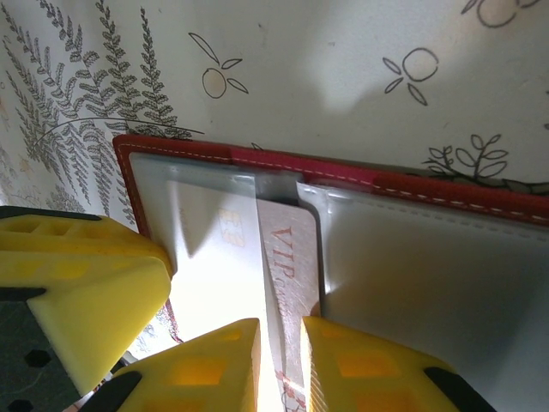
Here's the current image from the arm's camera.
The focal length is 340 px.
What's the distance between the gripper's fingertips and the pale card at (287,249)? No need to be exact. 1 in
